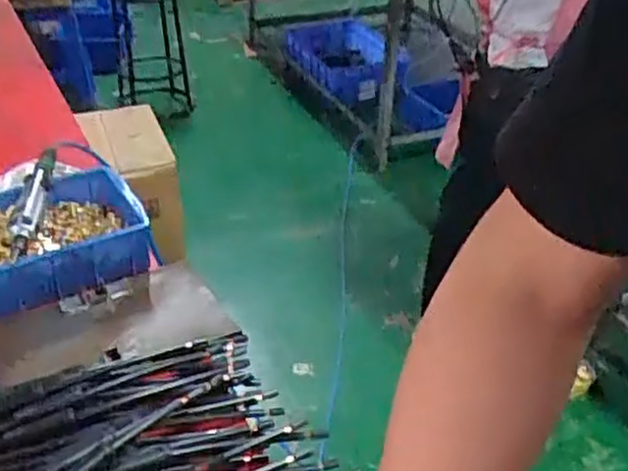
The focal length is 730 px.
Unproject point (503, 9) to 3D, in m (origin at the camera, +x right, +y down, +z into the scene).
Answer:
(0.405, -0.483, 1.616)

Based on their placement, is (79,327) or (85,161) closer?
(79,327)

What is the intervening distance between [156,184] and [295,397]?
2.724ft

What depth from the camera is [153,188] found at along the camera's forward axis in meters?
2.355

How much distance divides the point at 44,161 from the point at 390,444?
878 millimetres

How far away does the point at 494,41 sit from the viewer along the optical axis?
1.634 m

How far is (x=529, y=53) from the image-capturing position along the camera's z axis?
65.08 inches

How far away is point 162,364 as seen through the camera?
847 mm

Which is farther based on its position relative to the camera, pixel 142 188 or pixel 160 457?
pixel 142 188

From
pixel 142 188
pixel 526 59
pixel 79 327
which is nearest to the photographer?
pixel 79 327

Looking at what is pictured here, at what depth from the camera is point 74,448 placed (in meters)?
0.719

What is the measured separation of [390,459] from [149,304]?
642 millimetres

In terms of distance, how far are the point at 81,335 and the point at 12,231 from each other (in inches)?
7.39

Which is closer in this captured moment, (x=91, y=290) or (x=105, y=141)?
(x=91, y=290)

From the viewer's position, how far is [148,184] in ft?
7.624

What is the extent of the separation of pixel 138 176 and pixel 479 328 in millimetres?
2028

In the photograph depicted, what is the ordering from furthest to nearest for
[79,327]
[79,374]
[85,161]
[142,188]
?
[142,188] → [85,161] → [79,327] → [79,374]

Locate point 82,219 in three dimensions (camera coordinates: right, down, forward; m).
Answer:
(-0.365, -0.025, 1.132)

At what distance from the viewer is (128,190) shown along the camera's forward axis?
1.125 metres

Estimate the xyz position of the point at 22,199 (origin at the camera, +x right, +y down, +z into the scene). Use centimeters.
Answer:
(-42.9, -5.3, 105.2)

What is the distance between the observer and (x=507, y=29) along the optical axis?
5.325 feet

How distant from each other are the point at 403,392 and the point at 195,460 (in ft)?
1.145

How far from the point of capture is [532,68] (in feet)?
5.356
